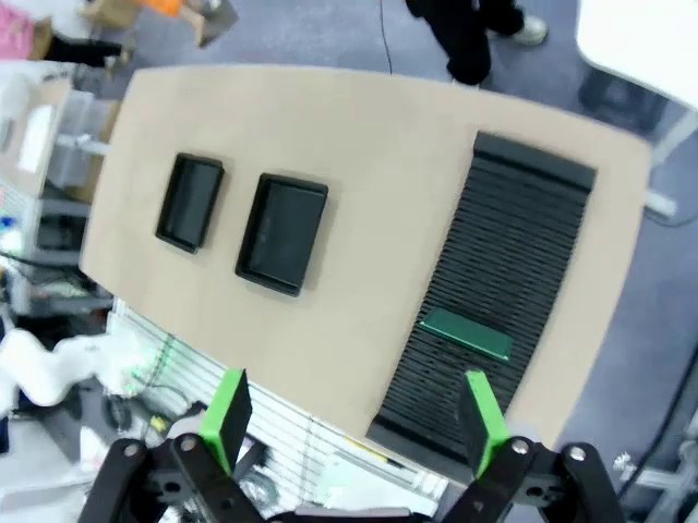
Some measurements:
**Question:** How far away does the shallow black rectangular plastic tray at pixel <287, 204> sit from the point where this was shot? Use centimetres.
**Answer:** Approx. 67.2 centimetres

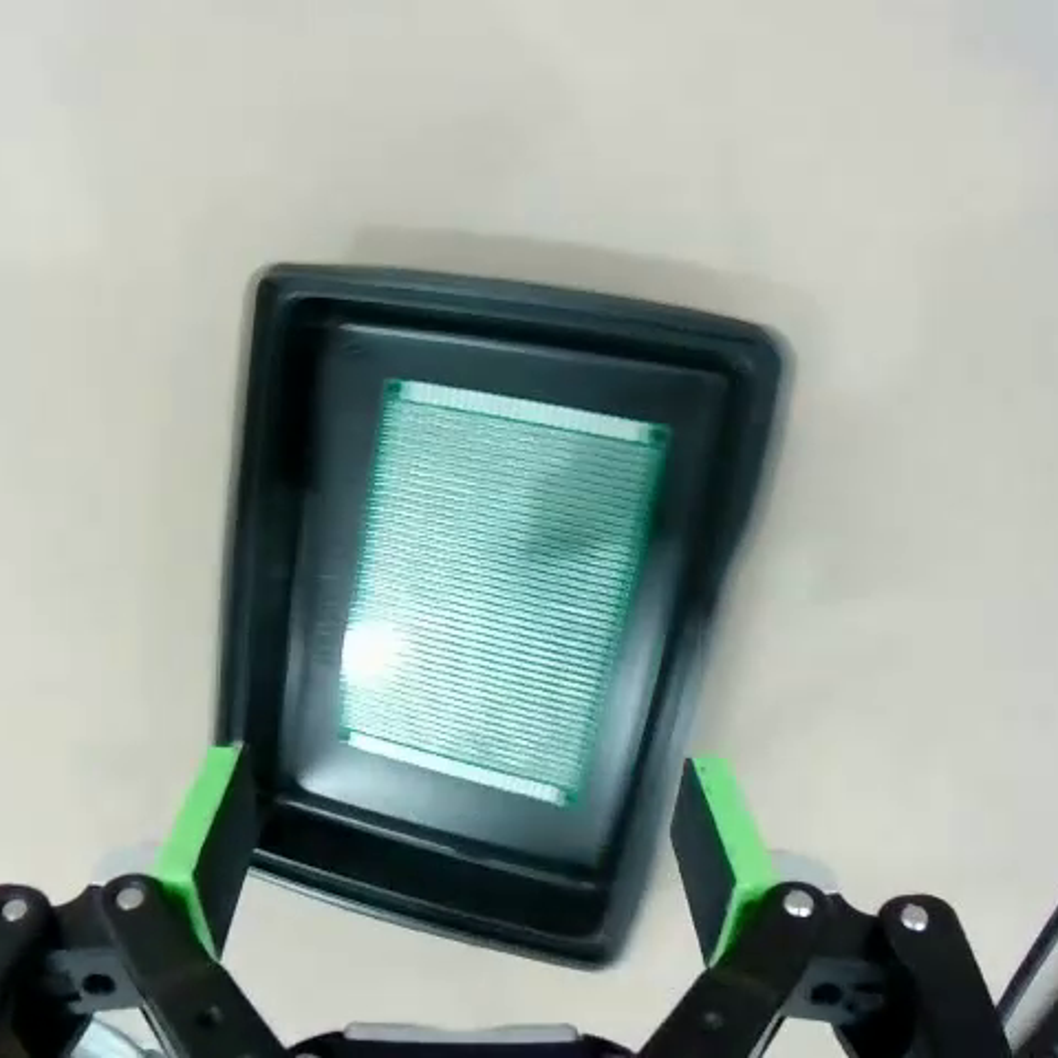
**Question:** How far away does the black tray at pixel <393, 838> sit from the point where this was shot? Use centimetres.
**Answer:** Approx. 25.3 centimetres

